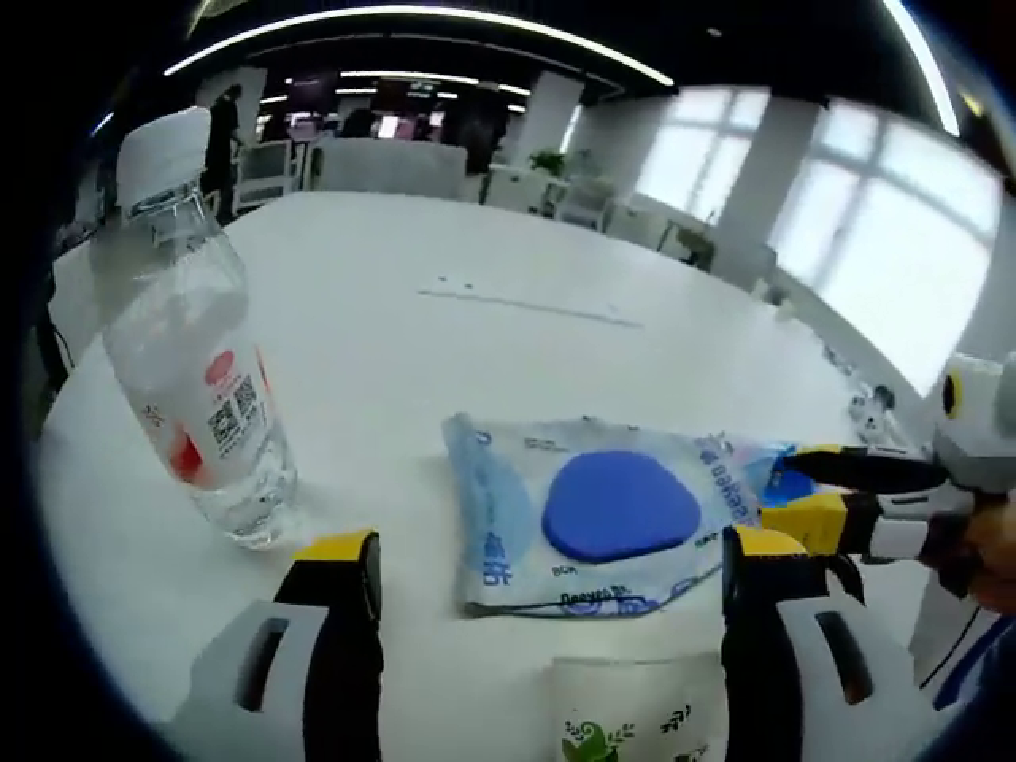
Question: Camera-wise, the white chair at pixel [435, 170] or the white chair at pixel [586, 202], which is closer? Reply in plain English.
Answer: The white chair at pixel [435, 170].

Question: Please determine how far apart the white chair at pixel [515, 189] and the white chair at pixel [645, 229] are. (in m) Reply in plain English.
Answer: It comes to 1.323 m.

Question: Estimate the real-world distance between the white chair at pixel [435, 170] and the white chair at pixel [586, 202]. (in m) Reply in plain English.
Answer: My estimate is 2.310 m.

